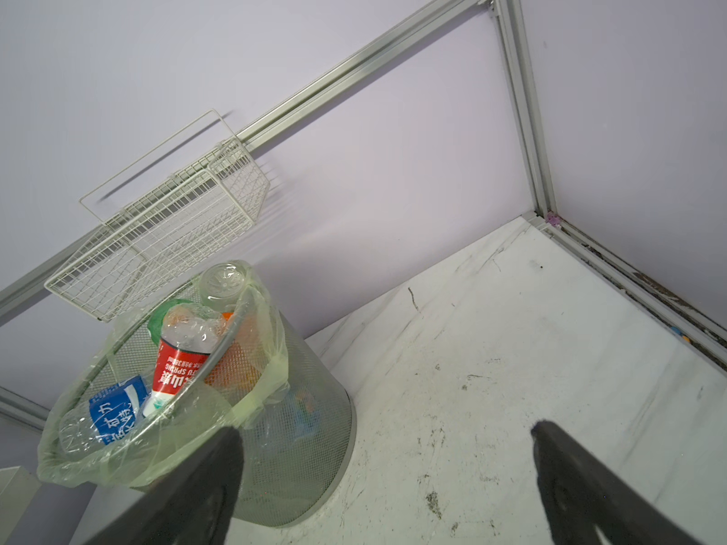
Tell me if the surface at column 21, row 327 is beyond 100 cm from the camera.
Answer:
no
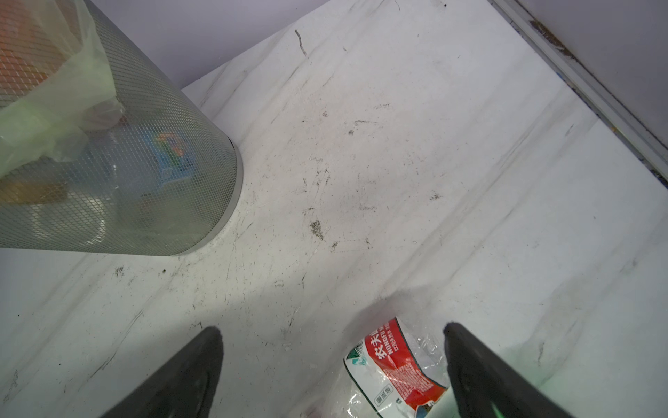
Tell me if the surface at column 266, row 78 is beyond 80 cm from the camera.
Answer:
no
